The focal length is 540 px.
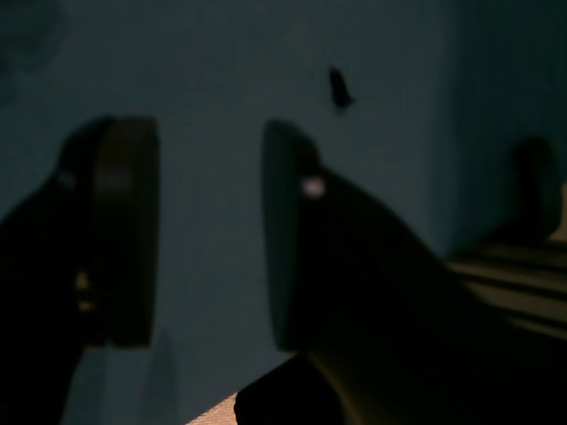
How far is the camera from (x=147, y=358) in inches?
7.44

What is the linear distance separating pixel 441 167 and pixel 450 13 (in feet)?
0.27

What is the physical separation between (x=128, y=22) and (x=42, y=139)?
5.0cm

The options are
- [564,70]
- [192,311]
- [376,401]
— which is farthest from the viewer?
[564,70]

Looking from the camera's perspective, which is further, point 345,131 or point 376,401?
point 345,131

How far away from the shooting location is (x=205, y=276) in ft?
0.67

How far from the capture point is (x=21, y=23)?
15.2 cm

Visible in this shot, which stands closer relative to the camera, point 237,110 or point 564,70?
point 237,110

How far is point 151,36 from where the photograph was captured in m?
0.18

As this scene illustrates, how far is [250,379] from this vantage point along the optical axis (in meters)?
0.22

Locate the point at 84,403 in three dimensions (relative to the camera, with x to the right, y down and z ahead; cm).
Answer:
(-6.7, 6.4, 17.4)

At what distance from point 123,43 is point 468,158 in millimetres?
204

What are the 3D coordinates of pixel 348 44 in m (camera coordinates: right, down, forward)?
(0.028, -0.076, 0.244)

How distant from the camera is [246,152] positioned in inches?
8.32

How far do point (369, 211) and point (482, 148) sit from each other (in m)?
0.26

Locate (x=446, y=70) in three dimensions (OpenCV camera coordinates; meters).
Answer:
(0.083, -0.074, 0.291)

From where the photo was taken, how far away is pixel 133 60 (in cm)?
17.7

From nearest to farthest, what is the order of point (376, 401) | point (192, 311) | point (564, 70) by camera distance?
point (376, 401)
point (192, 311)
point (564, 70)

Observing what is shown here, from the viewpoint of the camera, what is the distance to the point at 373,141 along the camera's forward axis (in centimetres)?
25.8

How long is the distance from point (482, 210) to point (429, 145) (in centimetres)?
5.8

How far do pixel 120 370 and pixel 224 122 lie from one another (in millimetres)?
98

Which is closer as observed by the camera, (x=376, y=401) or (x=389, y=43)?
(x=376, y=401)

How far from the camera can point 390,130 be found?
0.27m
